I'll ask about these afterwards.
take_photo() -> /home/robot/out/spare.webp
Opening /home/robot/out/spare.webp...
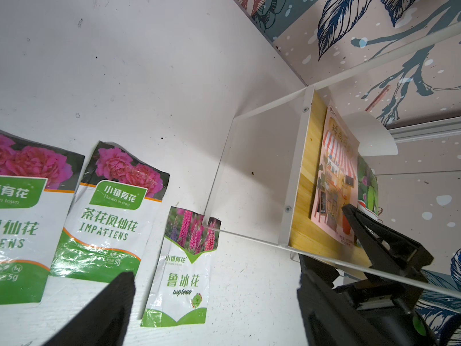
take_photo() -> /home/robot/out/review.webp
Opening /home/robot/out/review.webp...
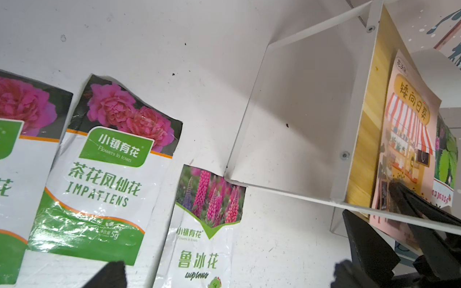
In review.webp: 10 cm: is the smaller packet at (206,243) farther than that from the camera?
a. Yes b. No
a
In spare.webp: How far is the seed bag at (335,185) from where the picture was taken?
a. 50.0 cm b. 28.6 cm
b
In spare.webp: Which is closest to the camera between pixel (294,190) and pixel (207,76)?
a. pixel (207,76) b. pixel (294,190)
b
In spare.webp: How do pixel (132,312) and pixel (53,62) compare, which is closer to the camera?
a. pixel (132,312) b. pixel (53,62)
b
